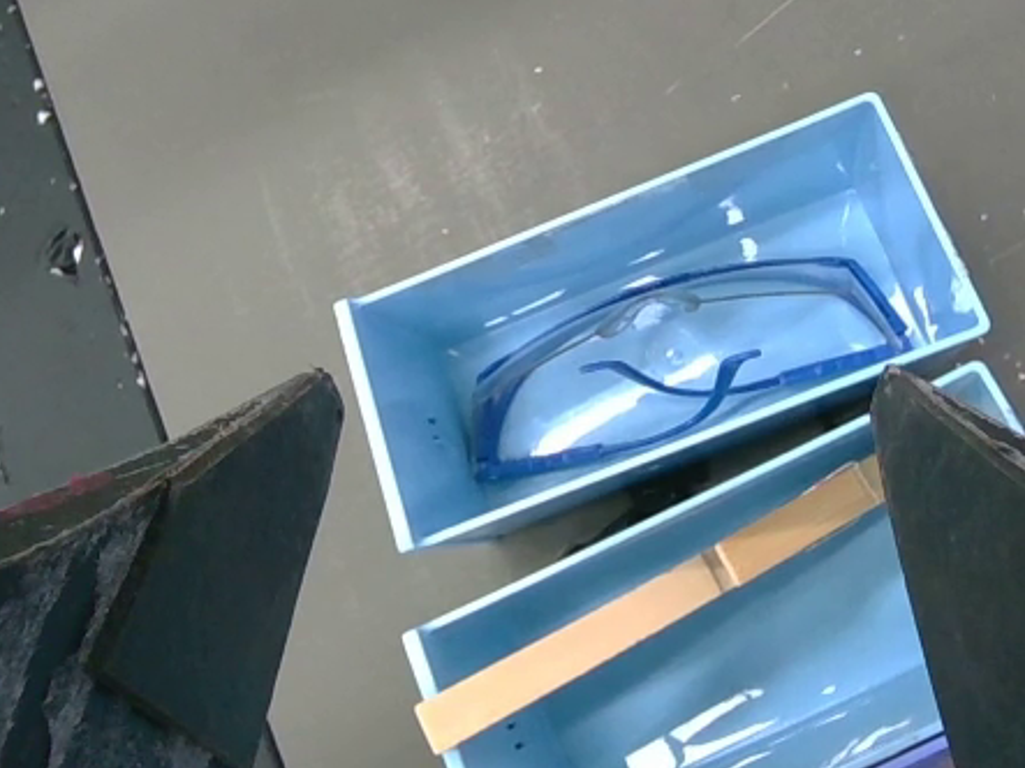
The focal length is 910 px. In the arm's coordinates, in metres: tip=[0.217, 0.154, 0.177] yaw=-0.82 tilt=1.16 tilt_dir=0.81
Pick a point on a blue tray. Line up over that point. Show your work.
Blue tray: pixel (790, 685)
Going straight down, the gripper lands at: (661, 454)
Gap right in the picture ≈ 0.034 m
Gap up in the picture ≈ -0.066 m
Picture right, in the arm's axes = (cos(yaw), sin(yaw)) = (cos(-0.82), sin(-0.82)) = (0.682, -0.731)
Picture up, in the arm's axes = (-sin(yaw), cos(yaw)) = (0.731, 0.682)
Move = gap right × picture right + gap up × picture up = 0.034 × (0.682, -0.731) + (-0.066) × (0.731, 0.682) = (-0.025, -0.070) m
Goal = tip + move = (0.217, 0.154) + (-0.025, -0.070) = (0.192, 0.084) m
Length of the move = √((-0.025)² + (-0.070)²) = 0.074 m
Lined up before the move (within 0.02 m)? 0.074 ≥ 0.02, so no
